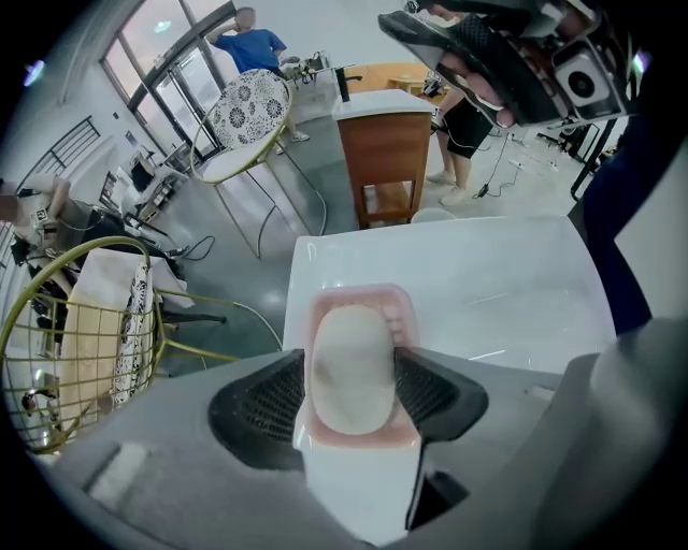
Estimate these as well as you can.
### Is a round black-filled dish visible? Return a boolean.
false

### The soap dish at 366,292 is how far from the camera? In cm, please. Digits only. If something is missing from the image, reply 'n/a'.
14.3

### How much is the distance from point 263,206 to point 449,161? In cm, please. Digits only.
161.7

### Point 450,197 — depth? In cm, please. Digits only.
112.3

